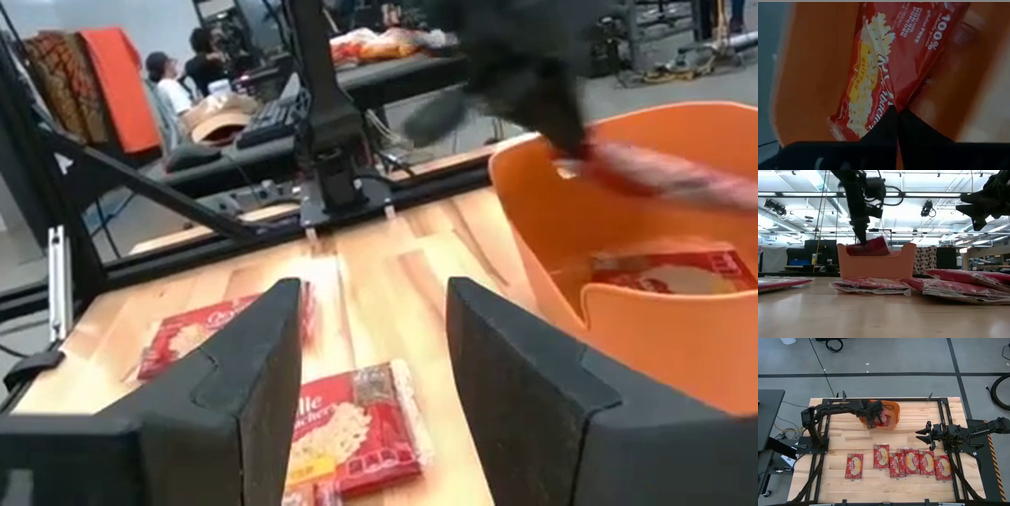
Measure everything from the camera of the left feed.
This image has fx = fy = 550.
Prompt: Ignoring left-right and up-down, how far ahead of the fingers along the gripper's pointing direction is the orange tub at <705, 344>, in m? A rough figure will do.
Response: 0.10

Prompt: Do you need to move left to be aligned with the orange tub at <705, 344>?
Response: No.

